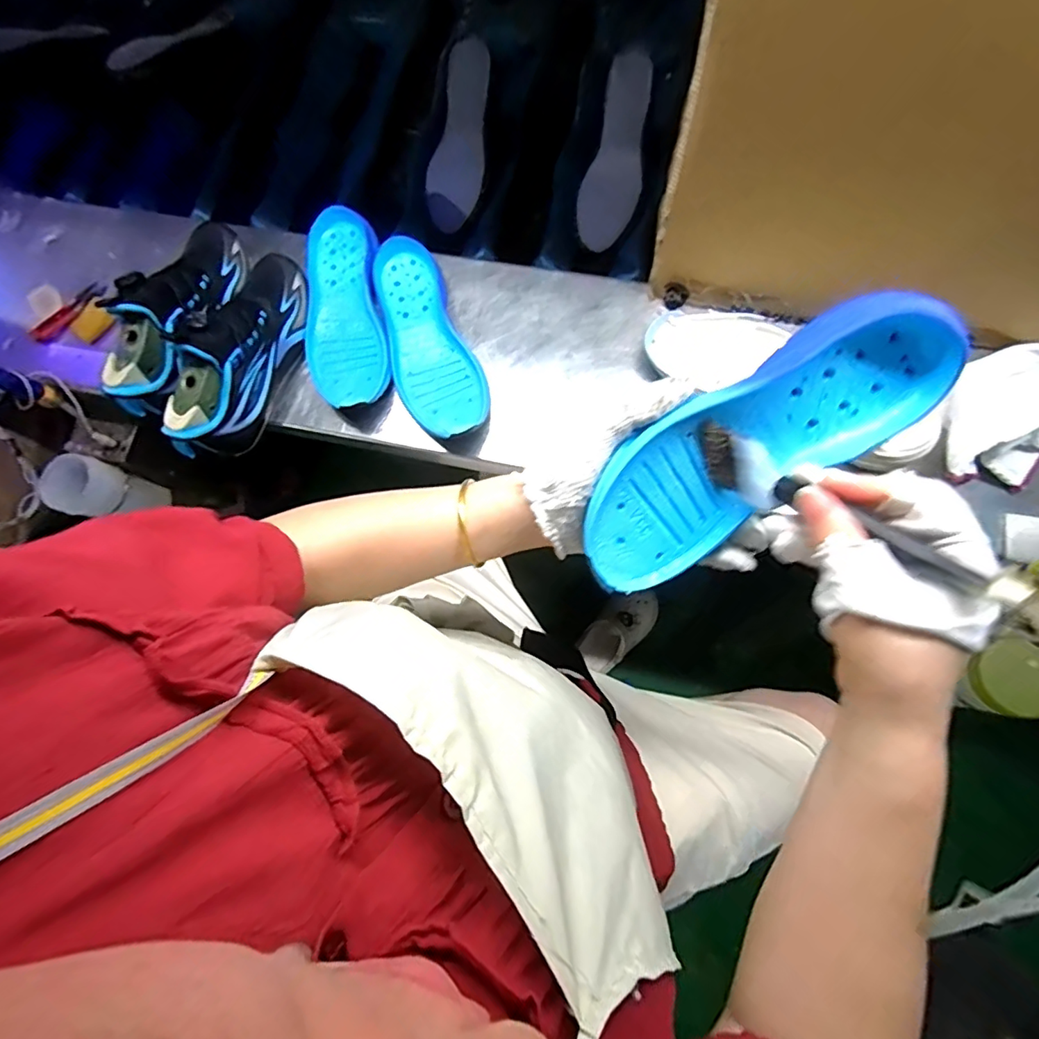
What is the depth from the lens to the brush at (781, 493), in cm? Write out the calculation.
Opposite edges: (699, 445), (1038, 602)
True span parallel to the image plane ≈ 19.2 cm
Span in the image = √((1038 − 699)² + (602 − 445)²) = 374 px
Focal length ≈ 540 px
Distance from the camera = focal length × true span ÷ span in the image = 540 × 19.2 ÷ 374 = 27.7 cm
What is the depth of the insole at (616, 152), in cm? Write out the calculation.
Opposite edges: (643, 49), (590, 252)
True span parallel to the image plane ≈ 25.6 cm
Span in the image = √((643 − 590)² + (252 − 49)²) = 210 px
Distance from the camera = focal length × true span ÷ span in the image = 540 × 25.6 ÷ 210 = 65.8 cm
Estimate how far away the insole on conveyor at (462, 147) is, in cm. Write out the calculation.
Opposite edges: (476, 36), (443, 233)
True span parallel to the image plane ≈ 25.1 cm
Span in the image = √((476 − 443)² + (233 − 36)²) = 200 px
Distance from the camera = focal length × true span ÷ span in the image = 540 × 25.1 ÷ 200 = 67.8 cm
